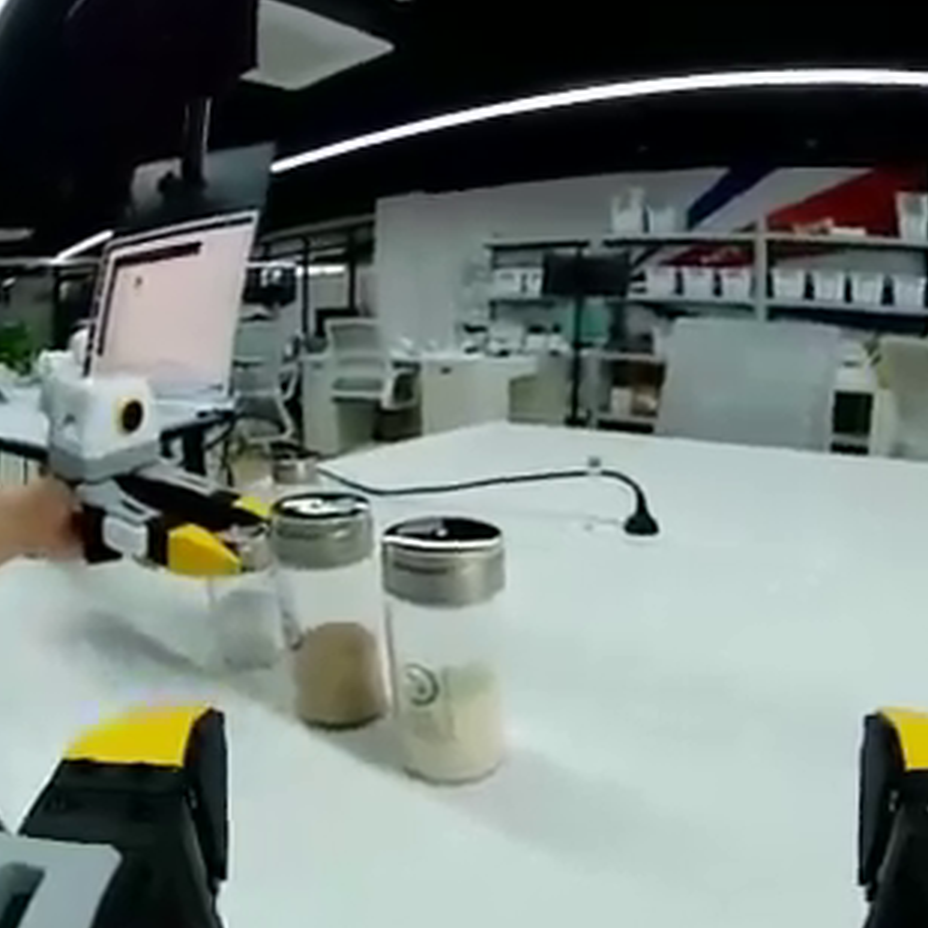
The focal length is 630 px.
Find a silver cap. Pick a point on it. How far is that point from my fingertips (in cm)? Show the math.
Where the fingertips would meet: at (599, 692), depth ≈ 12.8 cm
Silver cap: at (438, 558), depth ≈ 25.4 cm
Forward = object depth − fingertip depth = 25.4 − 12.8 = 12.6 cm
Right of the fingertips ≈ -5.6 cm
Down from the fingertips ≈ -0.4 cm
Distance = √(forward² + right² + down²) = √(12.6² + (-5.6)² + (-0.4)²) = 13.8 cm
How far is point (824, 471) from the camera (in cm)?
97.6
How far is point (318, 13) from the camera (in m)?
2.501
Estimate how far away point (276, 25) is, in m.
2.471
